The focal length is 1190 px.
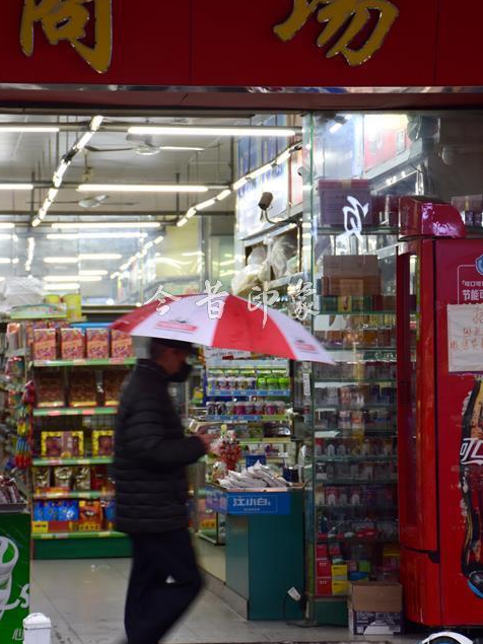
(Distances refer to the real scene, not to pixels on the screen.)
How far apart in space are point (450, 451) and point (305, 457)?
1.20 metres

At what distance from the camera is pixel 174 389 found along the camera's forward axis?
1299 centimetres

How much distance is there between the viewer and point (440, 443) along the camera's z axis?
7.04 meters

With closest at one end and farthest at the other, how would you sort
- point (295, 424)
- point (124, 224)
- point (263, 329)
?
point (263, 329) < point (295, 424) < point (124, 224)

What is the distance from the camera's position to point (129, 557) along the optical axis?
1091 centimetres

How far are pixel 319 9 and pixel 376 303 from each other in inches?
75.8

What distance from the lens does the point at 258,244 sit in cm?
1134

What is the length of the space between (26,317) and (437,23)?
6.47 metres

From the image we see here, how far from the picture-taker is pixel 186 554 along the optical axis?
5820 millimetres

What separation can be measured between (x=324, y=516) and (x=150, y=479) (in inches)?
93.3

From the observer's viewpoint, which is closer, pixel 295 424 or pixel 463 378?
pixel 463 378

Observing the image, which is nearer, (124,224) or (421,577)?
(421,577)

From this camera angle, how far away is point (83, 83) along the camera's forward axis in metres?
7.07

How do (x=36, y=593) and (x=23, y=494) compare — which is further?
(x=23, y=494)

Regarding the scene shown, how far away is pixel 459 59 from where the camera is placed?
732 cm

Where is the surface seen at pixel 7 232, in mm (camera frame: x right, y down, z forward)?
(-4215, -1609, 21448)

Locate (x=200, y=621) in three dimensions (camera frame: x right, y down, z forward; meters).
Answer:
(-0.28, 2.01, 8.06)

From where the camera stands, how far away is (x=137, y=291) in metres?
21.3

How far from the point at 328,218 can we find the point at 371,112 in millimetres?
774

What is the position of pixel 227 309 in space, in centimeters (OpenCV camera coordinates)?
(-7, -6, 567)

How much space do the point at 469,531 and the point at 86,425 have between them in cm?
495

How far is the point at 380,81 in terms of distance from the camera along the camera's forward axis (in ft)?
23.9

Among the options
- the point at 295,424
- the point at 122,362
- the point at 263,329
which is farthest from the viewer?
the point at 122,362
